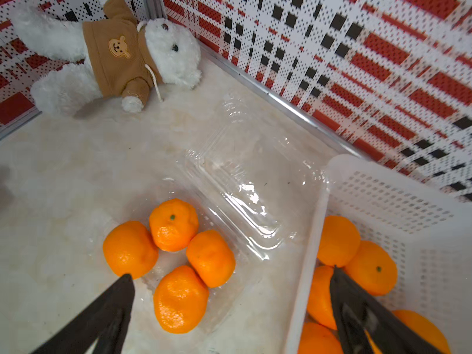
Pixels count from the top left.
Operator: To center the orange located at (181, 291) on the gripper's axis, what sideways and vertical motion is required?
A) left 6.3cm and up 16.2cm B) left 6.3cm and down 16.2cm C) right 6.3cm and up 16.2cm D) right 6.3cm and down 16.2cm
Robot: B)
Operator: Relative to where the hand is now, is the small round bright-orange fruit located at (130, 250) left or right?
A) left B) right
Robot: A)
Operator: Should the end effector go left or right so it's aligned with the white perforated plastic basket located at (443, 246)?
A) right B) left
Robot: A)
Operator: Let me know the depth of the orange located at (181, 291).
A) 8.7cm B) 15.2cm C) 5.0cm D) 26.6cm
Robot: D)
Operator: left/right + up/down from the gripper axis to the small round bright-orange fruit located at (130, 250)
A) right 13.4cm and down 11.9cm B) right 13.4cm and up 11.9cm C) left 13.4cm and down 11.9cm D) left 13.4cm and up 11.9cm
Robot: C)
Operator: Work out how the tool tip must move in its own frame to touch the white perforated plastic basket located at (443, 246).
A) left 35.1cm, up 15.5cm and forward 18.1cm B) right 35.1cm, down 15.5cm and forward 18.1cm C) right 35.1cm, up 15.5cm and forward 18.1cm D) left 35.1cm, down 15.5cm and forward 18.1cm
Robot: B)
